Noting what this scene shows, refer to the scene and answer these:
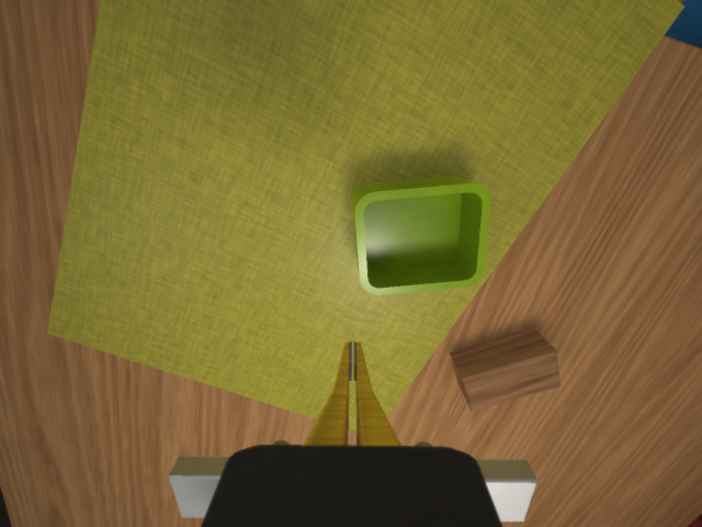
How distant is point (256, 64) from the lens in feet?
0.766

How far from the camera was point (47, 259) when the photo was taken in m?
0.288

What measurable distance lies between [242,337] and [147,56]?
0.256 metres

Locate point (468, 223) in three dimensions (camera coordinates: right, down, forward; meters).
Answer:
(0.101, -0.034, 0.265)

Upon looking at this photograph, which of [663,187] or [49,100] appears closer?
[49,100]

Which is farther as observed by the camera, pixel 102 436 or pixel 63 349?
pixel 102 436

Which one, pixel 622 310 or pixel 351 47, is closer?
pixel 351 47

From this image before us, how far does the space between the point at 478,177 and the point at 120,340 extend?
0.393 metres

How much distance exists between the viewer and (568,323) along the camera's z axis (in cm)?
34.2

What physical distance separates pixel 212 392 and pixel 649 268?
1.624ft

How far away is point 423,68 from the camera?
0.239 m

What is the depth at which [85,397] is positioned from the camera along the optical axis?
0.354 m

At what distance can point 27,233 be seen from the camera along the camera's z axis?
278mm

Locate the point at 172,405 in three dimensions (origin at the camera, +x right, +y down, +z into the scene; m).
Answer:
(-0.211, 0.168, 0.364)

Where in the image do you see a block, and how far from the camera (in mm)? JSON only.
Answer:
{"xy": [506, 368], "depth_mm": 307}

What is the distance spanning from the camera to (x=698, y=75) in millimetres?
251

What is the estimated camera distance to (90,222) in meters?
0.274

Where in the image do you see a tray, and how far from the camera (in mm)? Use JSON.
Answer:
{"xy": [420, 234], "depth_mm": 289}

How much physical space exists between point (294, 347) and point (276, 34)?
0.282m
